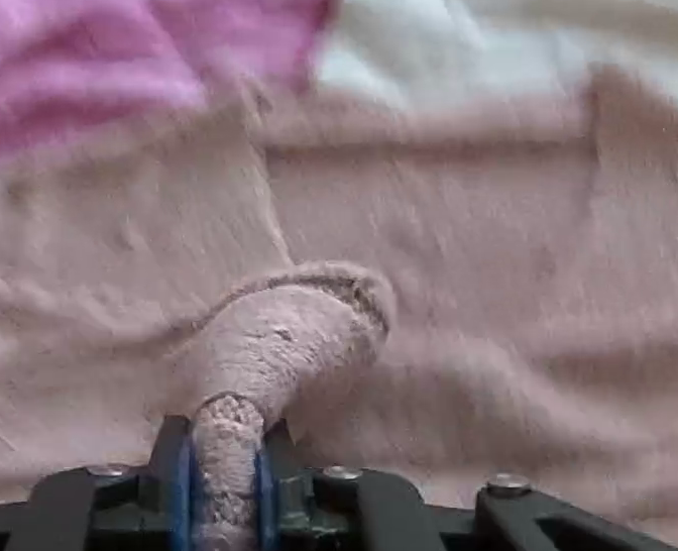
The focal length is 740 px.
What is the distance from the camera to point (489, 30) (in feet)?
1.04

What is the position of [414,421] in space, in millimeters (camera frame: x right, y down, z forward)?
(20, 37, 189)

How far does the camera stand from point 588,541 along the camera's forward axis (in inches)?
3.22

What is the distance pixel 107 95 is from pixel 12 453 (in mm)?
188

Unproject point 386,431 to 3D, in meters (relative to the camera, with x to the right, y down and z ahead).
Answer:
(0.013, 0.039, 0.188)

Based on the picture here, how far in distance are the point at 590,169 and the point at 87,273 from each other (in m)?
0.18

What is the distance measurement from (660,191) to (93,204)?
0.21 meters

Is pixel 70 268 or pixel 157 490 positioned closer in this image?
pixel 157 490

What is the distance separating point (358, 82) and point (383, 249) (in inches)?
3.82

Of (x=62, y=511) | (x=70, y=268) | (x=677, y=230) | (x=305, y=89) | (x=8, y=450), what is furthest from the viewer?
(x=305, y=89)

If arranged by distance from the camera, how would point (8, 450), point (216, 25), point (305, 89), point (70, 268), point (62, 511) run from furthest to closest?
1. point (216, 25)
2. point (305, 89)
3. point (70, 268)
4. point (8, 450)
5. point (62, 511)

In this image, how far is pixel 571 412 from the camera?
0.604 feet

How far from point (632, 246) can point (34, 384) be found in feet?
0.63

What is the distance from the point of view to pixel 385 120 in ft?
0.92

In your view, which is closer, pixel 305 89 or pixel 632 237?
pixel 632 237

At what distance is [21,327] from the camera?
23.8 centimetres

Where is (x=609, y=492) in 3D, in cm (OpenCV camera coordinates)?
(6.6, 5.1, 16.7)

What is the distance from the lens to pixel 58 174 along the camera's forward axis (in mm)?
290

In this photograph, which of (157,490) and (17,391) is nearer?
(157,490)

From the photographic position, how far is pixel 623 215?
0.23 metres

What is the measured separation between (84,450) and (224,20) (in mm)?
240

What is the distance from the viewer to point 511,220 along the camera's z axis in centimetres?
24.3

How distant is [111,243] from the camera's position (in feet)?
0.87
